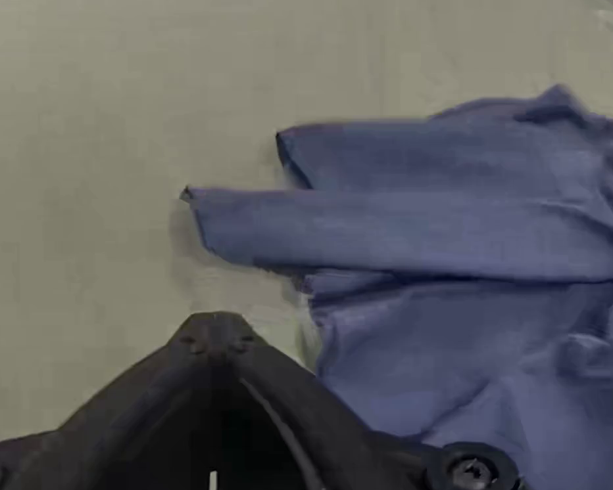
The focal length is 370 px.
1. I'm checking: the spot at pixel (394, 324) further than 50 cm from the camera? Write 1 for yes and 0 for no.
0
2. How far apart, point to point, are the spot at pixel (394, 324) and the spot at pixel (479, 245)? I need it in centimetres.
6.5 cm.
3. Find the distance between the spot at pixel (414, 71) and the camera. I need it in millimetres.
323 mm.
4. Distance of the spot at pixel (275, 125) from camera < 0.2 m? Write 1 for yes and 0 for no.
0
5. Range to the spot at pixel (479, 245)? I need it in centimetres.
20.6 cm.
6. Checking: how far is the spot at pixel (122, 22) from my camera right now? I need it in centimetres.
28.1 cm.
